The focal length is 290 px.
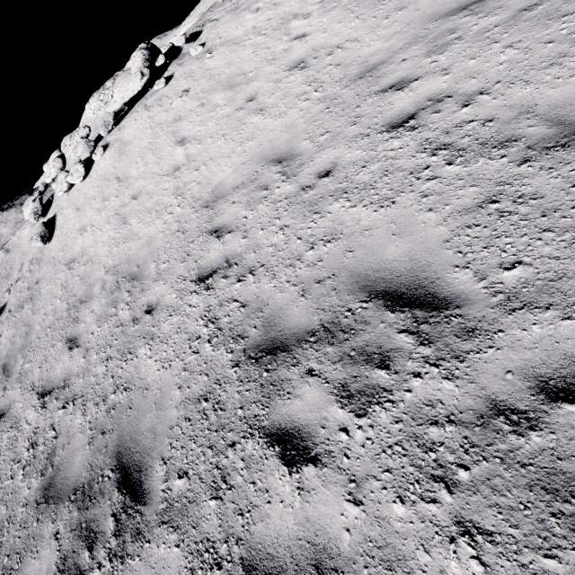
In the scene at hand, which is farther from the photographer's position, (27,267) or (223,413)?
(27,267)

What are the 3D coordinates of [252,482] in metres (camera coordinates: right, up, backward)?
(-0.34, -1.94, -2.87)

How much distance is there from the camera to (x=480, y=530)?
190 centimetres

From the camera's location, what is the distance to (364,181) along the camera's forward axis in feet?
14.2

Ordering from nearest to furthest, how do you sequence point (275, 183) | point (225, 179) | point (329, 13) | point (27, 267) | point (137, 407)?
point (137, 407), point (275, 183), point (225, 179), point (329, 13), point (27, 267)

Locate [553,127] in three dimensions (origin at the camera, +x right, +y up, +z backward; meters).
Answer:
(2.93, 1.76, -3.16)

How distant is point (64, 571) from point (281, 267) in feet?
15.2

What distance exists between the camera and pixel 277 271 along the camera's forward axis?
4395 millimetres

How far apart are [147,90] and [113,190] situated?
566 cm

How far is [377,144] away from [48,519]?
289 inches

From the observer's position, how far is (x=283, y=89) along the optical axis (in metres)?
6.97

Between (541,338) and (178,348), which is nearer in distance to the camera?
(541,338)

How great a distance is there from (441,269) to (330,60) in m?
6.16

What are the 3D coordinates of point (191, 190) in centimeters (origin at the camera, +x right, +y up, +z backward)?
(-236, 240, -709)

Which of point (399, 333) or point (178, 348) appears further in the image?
point (178, 348)

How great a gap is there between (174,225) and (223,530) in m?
5.90

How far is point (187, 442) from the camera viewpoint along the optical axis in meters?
3.56

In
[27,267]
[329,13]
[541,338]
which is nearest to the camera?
[541,338]

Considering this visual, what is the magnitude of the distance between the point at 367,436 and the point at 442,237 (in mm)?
2233

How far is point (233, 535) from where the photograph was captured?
2691mm

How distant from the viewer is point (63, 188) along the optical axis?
33.3 feet

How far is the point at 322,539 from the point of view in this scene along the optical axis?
232 centimetres

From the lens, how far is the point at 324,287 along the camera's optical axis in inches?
148
